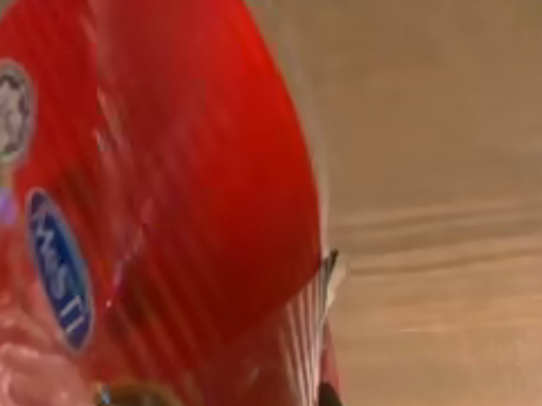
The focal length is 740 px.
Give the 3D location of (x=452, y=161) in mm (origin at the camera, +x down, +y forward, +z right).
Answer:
(-17, 301, 73)

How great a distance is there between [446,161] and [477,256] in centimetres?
4.1

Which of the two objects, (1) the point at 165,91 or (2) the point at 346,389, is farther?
(2) the point at 346,389

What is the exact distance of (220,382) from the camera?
0.066 m

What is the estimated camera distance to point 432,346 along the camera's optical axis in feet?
1.053

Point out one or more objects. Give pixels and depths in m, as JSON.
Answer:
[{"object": "red packet", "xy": [163, 206], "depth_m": 0.067}]

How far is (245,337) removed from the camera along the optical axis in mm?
67

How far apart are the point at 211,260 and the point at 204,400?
1.2cm

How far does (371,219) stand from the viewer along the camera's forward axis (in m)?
0.317

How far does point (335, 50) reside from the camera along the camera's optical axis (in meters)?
0.306

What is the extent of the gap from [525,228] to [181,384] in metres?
0.256

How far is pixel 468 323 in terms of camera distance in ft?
1.028

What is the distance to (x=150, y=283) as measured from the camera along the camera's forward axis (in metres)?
0.066

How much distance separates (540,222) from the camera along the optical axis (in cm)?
29.5

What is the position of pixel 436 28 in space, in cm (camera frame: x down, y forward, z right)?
(-7.0, 29.0, 6.6)
